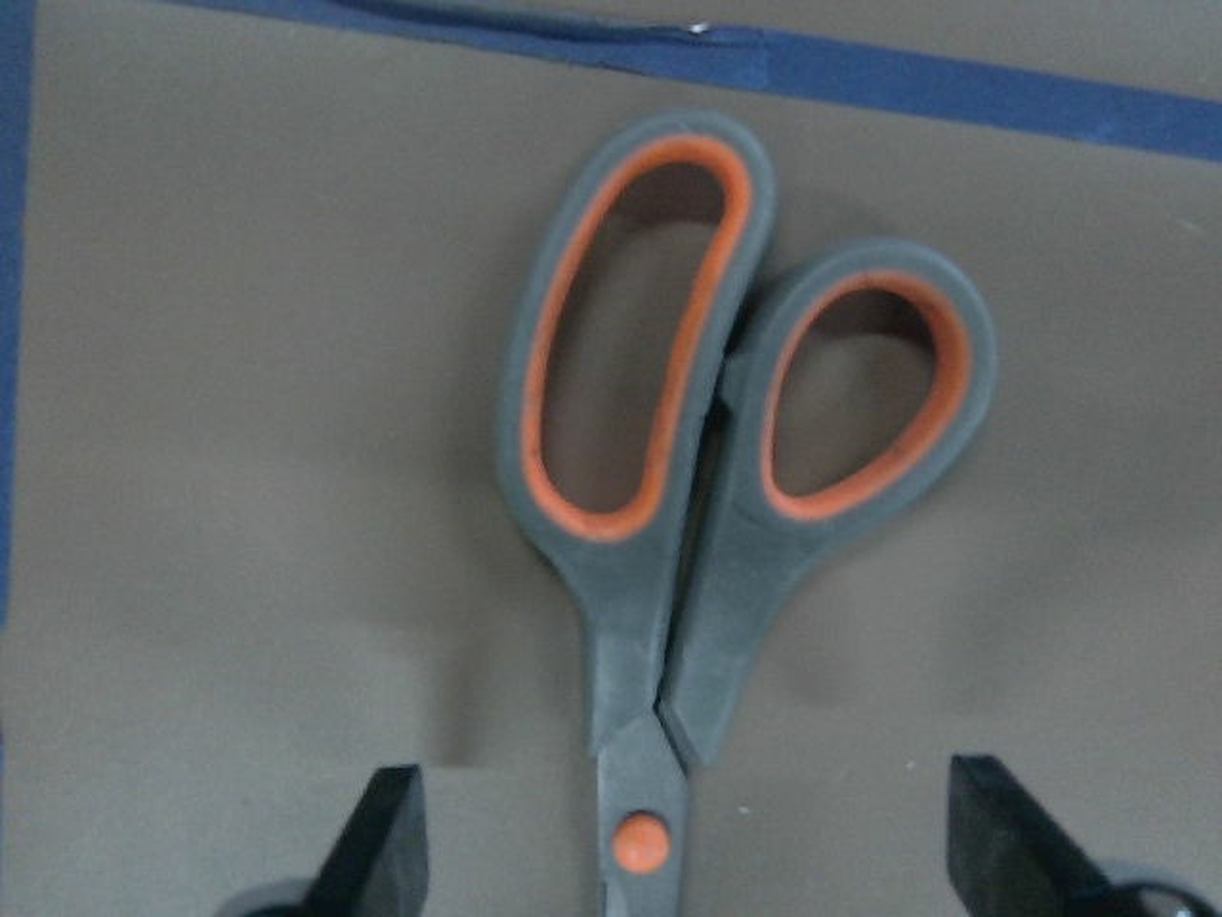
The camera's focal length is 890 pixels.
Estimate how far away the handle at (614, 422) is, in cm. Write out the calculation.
True size ≈ 3.3 cm
Opposite edges: (502, 395), (697, 442)
Size in the image = √((697 − 502)² + (442 − 395)²) = 201 px
Depth = focal length × true size / size in the image = 890 × 3.3 / 201 = 14.6 cm
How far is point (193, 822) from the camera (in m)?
0.155
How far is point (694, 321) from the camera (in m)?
0.144
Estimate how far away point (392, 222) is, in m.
0.144
